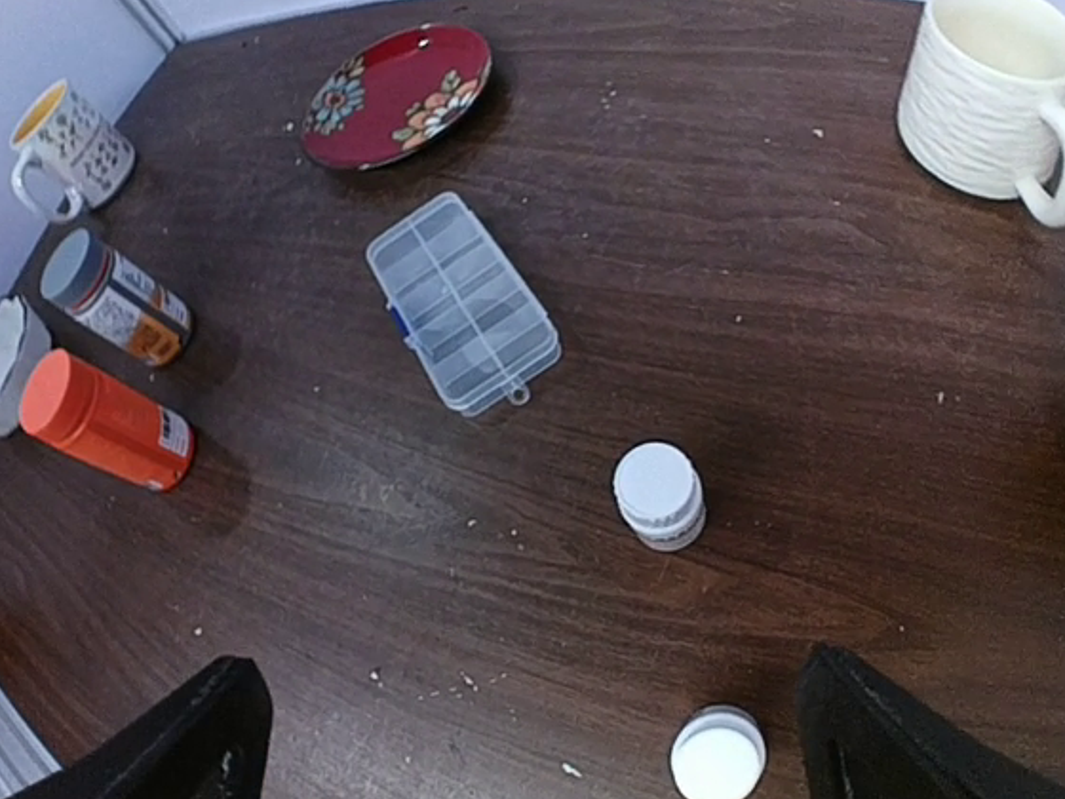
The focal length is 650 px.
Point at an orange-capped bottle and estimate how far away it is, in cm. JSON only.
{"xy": [80, 411], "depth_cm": 29.2}
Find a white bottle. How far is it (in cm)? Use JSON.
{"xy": [658, 491], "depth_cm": 22.3}
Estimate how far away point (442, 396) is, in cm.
31.6
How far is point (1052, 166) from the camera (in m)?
0.27
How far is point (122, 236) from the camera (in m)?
0.52
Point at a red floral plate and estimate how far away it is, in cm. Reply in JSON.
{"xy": [396, 94], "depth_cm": 46.1}
